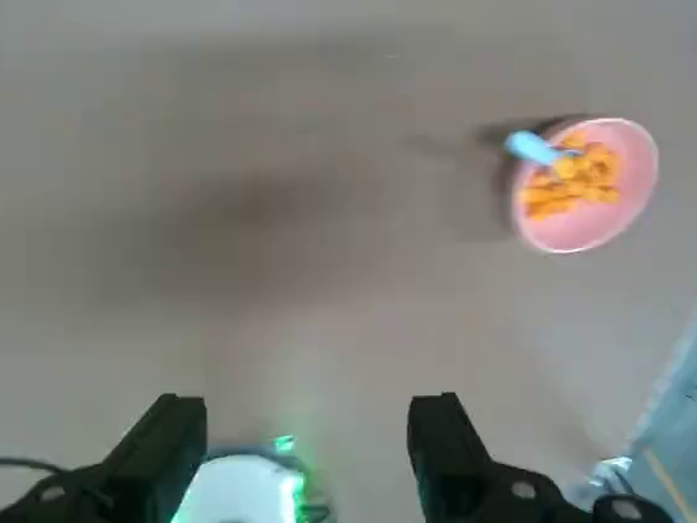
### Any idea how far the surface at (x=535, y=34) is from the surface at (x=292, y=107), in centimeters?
22.1 cm

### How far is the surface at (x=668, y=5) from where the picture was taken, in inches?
16.6 in

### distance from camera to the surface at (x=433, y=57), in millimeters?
402 mm

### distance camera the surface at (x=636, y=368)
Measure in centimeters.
70.6 cm

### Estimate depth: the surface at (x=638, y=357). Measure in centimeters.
69.4 cm

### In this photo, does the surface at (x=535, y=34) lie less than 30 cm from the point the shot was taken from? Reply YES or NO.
NO

